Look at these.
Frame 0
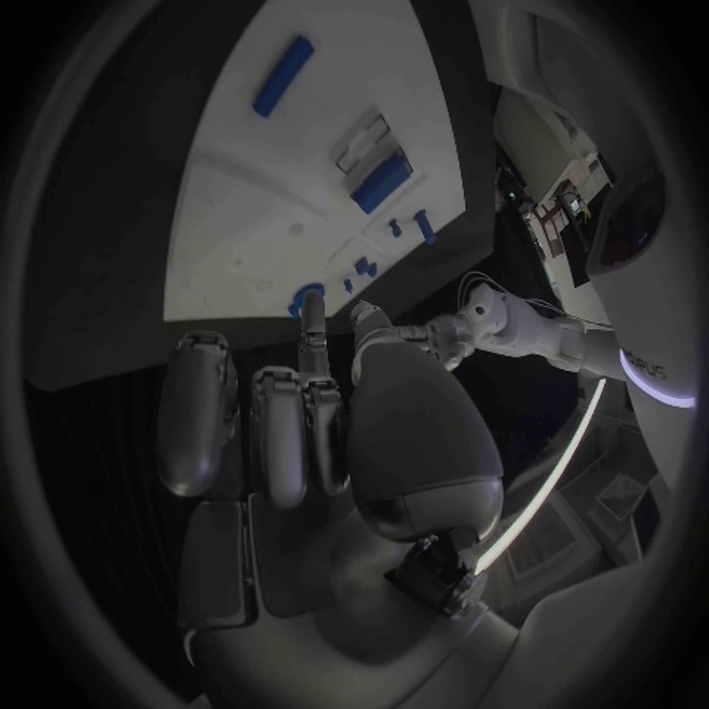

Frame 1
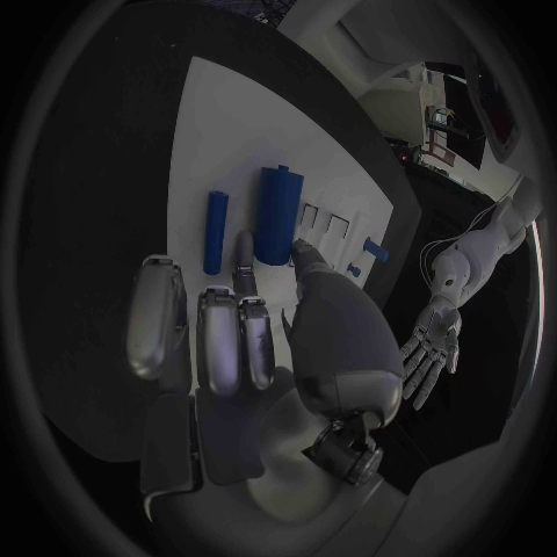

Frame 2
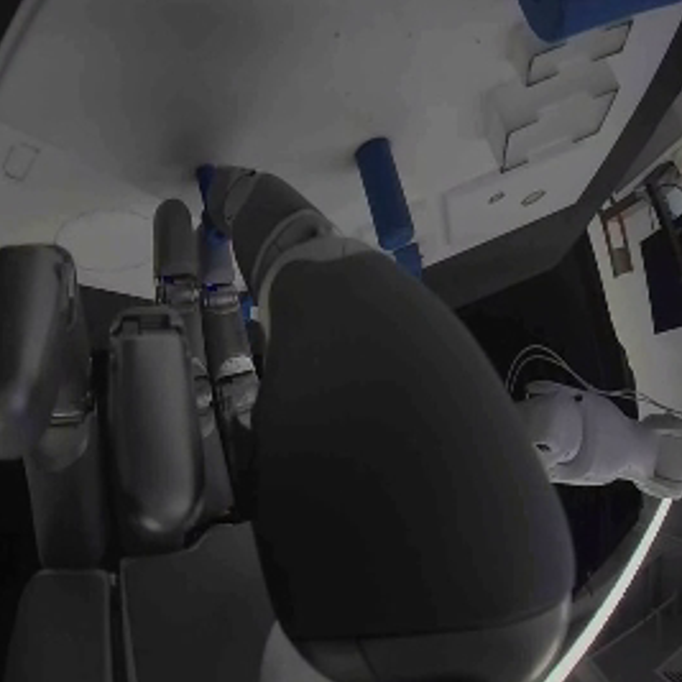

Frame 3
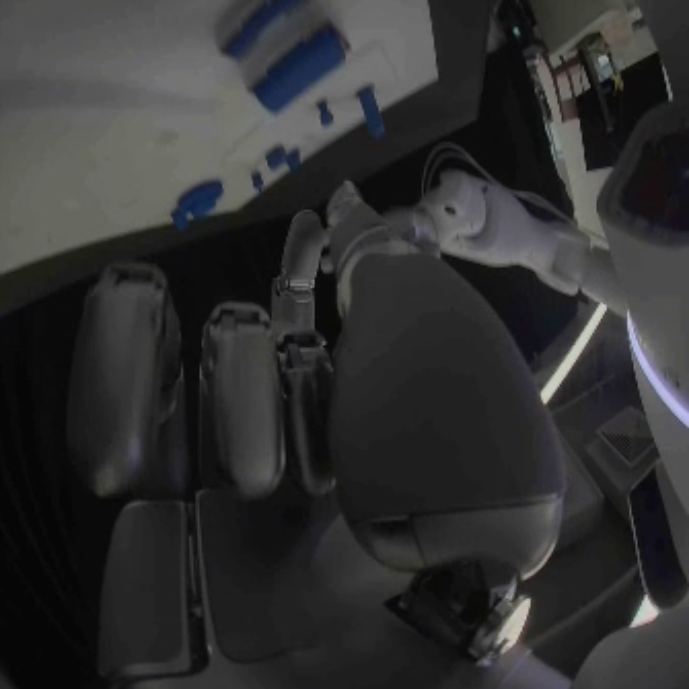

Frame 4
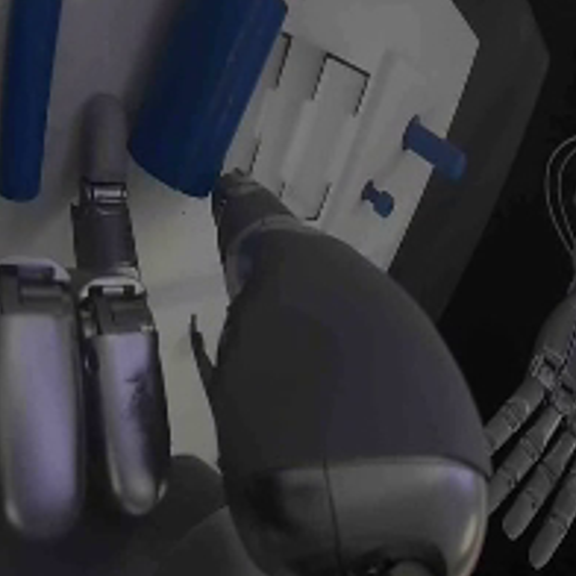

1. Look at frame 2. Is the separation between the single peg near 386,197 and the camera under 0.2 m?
Yes.
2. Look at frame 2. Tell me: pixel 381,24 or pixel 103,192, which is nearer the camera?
Pretty sure it's pixel 381,24.
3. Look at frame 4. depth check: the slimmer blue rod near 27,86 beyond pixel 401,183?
No.
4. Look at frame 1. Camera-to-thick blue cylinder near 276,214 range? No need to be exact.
Approximately 0.11 m.
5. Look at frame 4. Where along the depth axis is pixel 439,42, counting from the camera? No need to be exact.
Somewhere near 0.26 m.
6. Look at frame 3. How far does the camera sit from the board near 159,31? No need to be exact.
Roughly 0.08 m.
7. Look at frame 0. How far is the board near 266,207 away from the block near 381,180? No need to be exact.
Just about 0.12 m.
